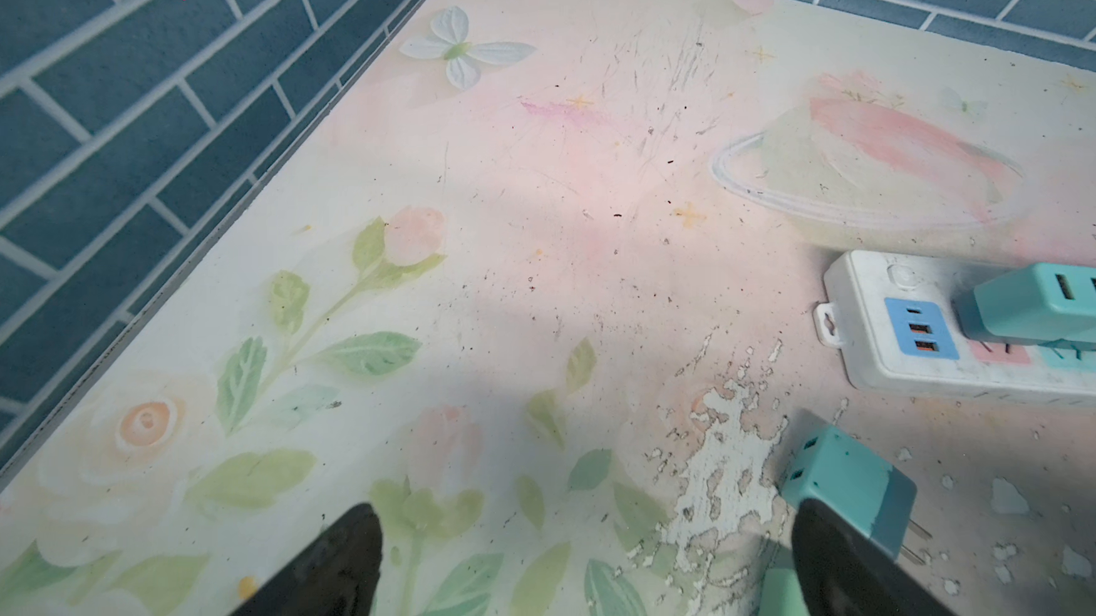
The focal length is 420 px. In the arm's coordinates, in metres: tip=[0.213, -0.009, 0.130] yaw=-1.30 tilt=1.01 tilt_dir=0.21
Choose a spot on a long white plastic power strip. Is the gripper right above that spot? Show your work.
Long white plastic power strip: pixel (1081, 380)
Where the gripper would land: (551, 537)
Error right in the picture ≈ 0.294 m
Error up in the picture ≈ 0.068 m
Picture right, in the arm's axes = (cos(yaw), sin(yaw)) = (cos(-1.30), sin(-1.30)) = (0.267, -0.964)
Picture up, in the arm's axes = (-sin(yaw), cos(yaw)) = (0.964, 0.267)
Move = error right × picture right + error up × picture up = 0.294 × (0.267, -0.964) + 0.068 × (0.964, 0.267) = (0.144, -0.265) m
Target = tip + move = (0.213, -0.009) + (0.144, -0.265) = (0.357, -0.274) m
Length of the move = √(0.144² + (-0.265)²) = 0.302 m
Lined up (within 0.02 m)? 0.302 ≥ 0.02, so no
